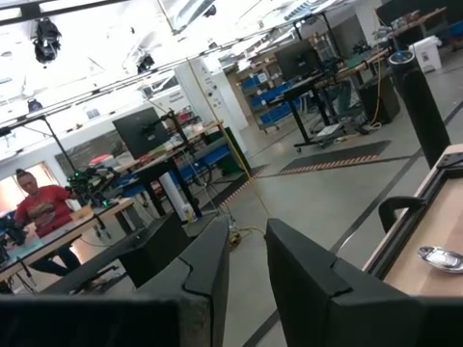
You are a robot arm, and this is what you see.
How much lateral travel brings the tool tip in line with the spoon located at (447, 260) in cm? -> 29.2 right
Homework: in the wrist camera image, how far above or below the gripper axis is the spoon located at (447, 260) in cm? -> 19.1 down
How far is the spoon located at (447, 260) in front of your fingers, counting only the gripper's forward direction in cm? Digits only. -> 25.3
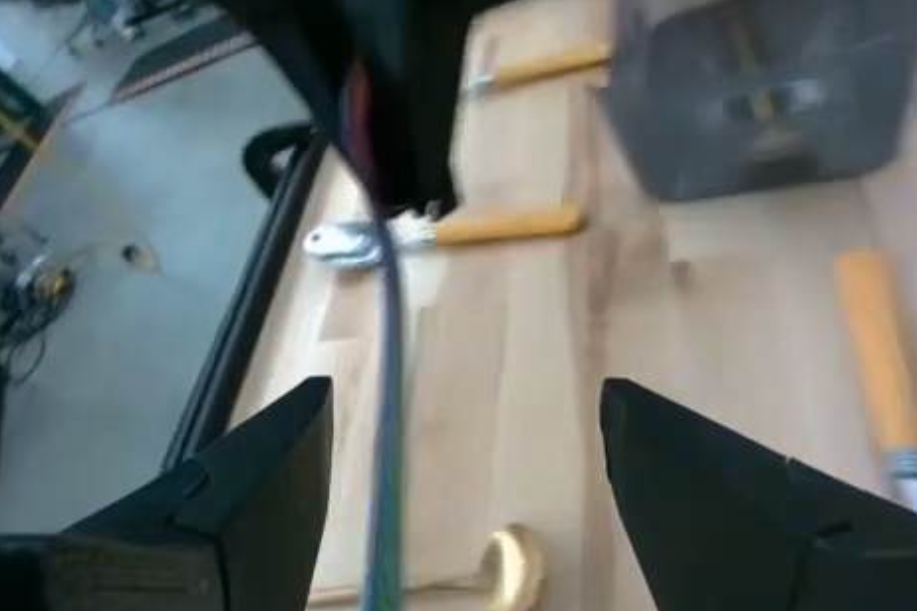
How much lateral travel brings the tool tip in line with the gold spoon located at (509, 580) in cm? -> 2.9 right
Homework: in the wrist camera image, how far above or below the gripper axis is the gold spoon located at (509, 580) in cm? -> 14.2 down
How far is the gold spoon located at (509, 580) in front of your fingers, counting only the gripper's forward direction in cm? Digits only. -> 10.6
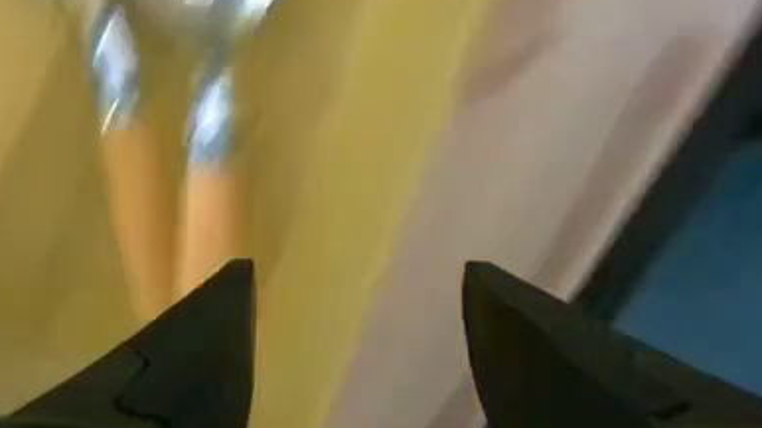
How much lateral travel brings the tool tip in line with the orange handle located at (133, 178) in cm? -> 5.7 left
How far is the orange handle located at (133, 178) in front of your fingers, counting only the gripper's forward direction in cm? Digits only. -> 6.9
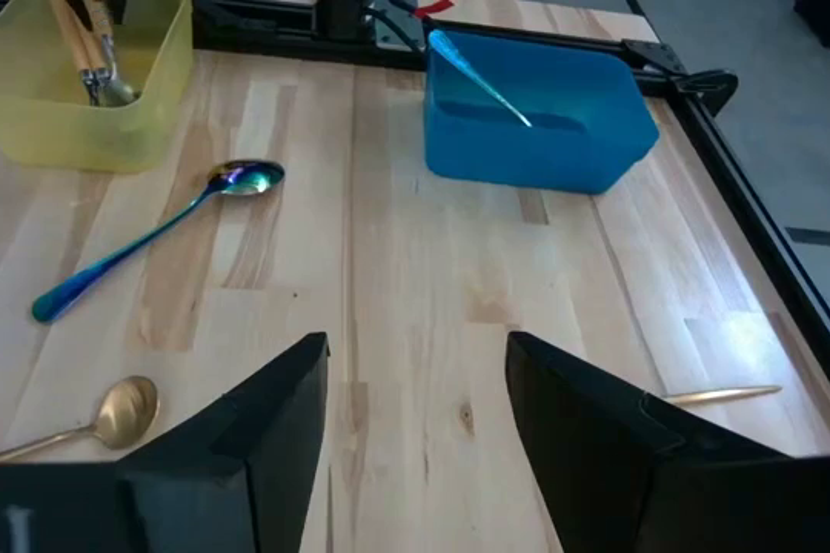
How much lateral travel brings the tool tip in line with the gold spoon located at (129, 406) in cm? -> 15.1 left
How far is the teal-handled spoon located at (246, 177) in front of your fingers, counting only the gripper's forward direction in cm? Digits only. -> 28.7
